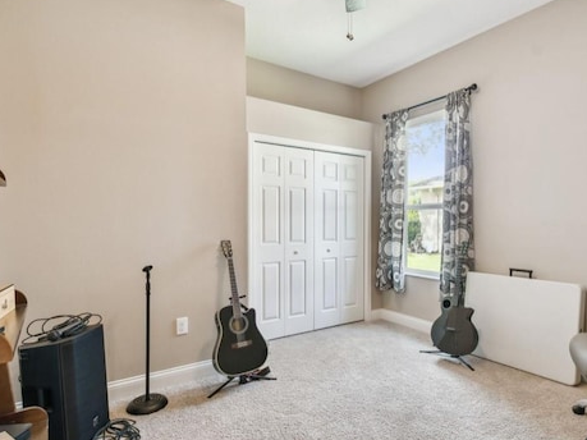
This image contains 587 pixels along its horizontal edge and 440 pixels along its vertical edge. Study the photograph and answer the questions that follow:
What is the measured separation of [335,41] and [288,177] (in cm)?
132

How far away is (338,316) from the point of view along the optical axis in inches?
155

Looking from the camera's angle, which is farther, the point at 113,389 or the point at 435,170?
the point at 435,170

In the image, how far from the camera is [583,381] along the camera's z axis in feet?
8.03

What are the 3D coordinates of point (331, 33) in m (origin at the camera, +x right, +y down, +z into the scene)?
(0.35, -1.64, 3.21)

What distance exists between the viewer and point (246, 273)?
9.39 feet

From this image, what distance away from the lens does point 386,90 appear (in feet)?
13.5

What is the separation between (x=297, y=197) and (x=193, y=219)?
1267 mm

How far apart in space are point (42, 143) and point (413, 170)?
3179 millimetres

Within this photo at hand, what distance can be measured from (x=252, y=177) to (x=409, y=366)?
2123 mm

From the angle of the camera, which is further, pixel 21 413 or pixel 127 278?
pixel 127 278

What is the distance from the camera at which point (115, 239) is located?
2.41 meters

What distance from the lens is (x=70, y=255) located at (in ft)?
7.51

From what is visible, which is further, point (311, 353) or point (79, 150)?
point (311, 353)

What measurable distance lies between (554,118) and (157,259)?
3.09 metres

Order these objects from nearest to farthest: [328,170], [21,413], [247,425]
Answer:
1. [21,413]
2. [247,425]
3. [328,170]

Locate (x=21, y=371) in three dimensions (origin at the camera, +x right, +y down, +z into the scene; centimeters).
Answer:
(-131, 74, 182)

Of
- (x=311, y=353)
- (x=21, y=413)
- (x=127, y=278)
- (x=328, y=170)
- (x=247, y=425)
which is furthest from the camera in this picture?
(x=328, y=170)

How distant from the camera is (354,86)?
174 inches

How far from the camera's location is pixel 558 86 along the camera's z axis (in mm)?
2624

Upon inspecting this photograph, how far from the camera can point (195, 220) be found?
2.68 meters

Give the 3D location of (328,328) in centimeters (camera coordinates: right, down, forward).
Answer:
(38, 116, 384)

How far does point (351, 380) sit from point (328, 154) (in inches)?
88.6
